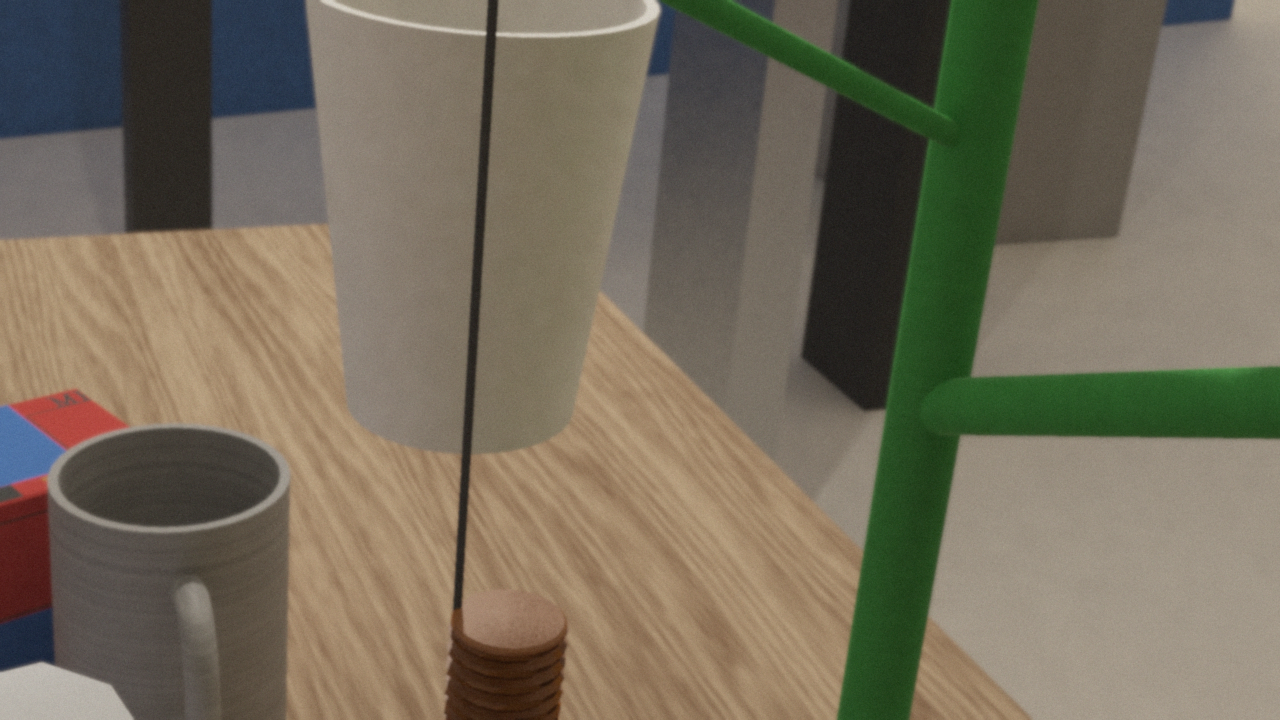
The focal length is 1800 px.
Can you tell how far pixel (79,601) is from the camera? 533 mm from the camera.
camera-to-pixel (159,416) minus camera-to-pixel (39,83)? Roughly -2394 mm.
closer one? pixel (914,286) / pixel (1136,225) The nearer one is pixel (914,286).
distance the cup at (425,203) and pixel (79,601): It comes to 193 mm.
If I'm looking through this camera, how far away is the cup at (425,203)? Approximately 423 mm.
